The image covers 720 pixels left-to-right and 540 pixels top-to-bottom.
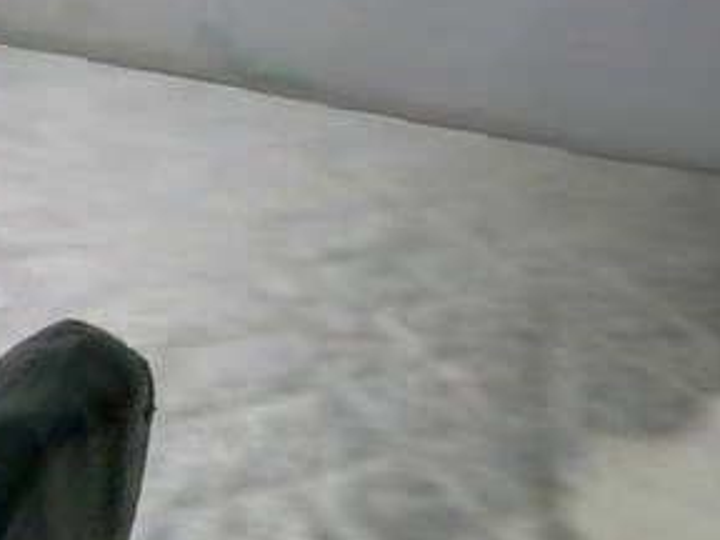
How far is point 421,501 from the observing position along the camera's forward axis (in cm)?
72.9

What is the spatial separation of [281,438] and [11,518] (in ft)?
2.356

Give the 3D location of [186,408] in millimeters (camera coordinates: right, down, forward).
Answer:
(-134, 108, 794)

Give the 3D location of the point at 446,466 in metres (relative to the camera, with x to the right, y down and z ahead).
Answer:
(0.065, 0.149, 0.768)

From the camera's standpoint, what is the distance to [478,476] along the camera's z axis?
76.3 centimetres

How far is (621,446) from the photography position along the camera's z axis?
707mm

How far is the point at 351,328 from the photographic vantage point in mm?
924

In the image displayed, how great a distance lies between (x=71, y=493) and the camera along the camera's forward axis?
7.9 centimetres

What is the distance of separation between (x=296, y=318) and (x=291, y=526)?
0.273 metres

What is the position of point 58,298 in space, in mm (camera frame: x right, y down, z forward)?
(-264, 27, 916)

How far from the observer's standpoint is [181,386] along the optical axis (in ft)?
2.691

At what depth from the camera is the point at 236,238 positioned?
1.056 meters

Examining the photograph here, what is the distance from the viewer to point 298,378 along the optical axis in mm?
846

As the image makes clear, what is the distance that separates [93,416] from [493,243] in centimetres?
104.8

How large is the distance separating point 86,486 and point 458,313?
89.9cm

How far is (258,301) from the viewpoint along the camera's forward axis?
3.122ft
